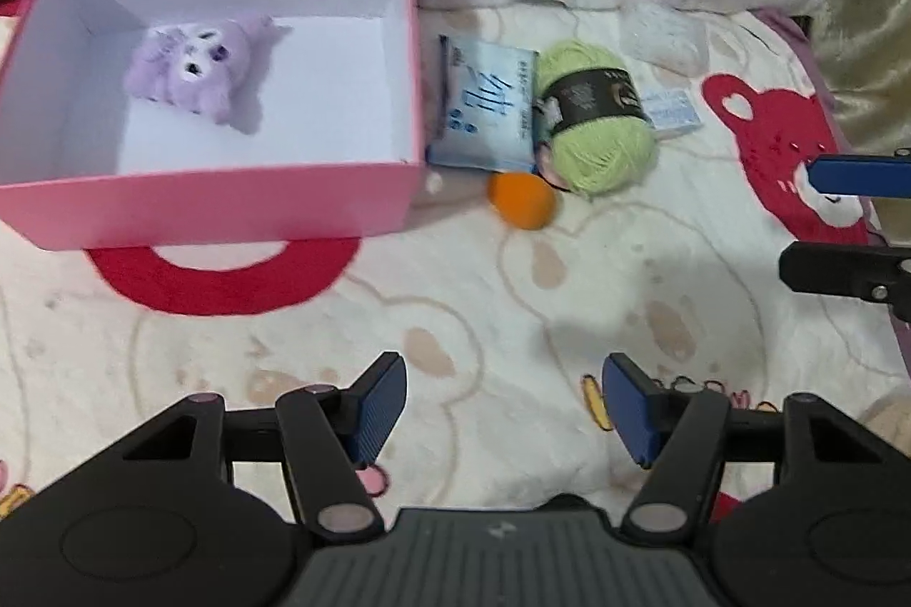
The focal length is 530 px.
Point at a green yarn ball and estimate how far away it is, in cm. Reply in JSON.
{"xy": [597, 128], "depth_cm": 37.3}
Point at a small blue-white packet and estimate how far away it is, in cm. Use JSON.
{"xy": [672, 109], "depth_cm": 45.5}
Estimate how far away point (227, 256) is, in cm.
33.0
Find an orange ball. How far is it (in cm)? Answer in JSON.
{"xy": [523, 201], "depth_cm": 38.0}
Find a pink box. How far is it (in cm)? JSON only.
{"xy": [206, 198], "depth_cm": 26.6}
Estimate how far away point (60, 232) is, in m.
0.265
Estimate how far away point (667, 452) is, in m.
0.077
